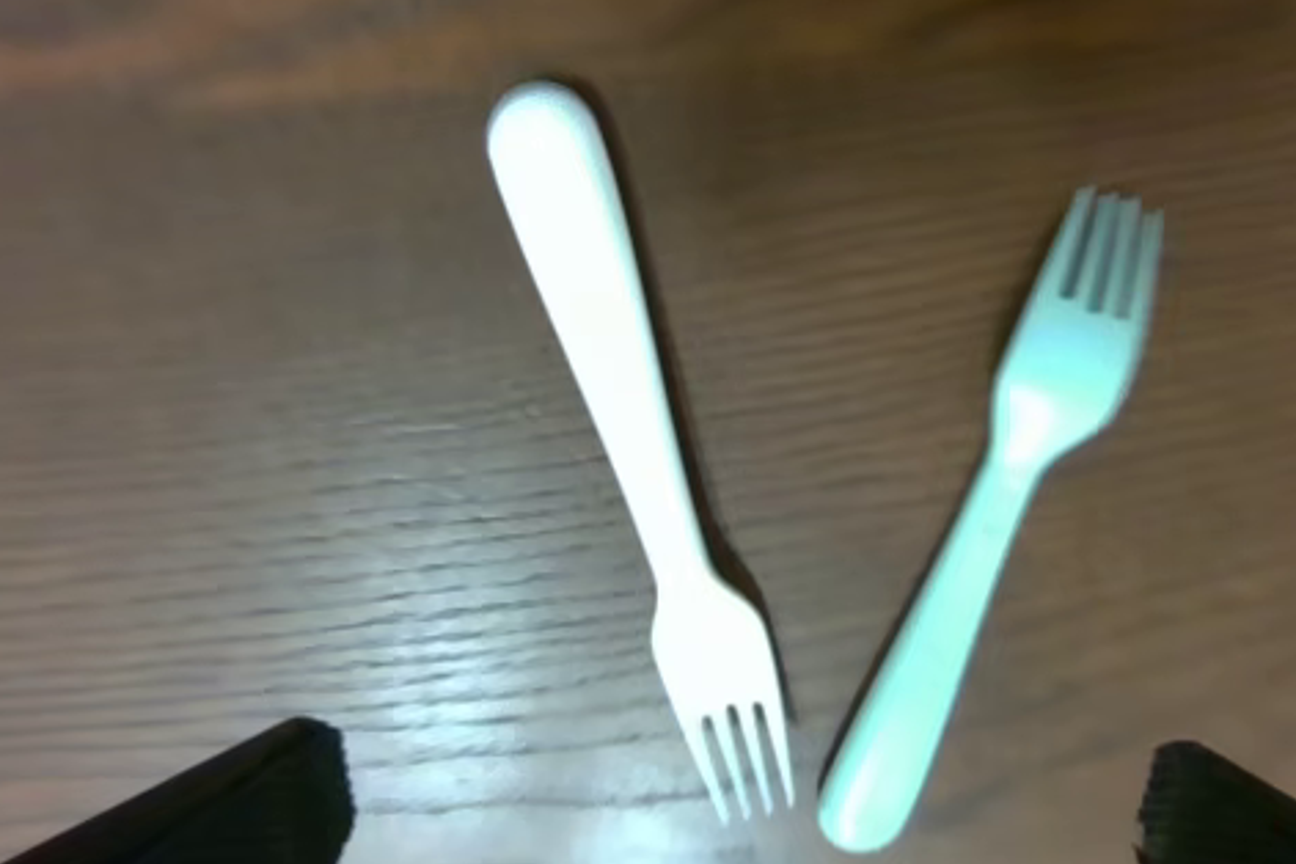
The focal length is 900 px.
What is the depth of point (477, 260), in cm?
18.3
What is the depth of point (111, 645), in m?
0.204
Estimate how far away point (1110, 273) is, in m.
0.182
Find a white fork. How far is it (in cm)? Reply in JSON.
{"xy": [546, 144], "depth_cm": 17.3}
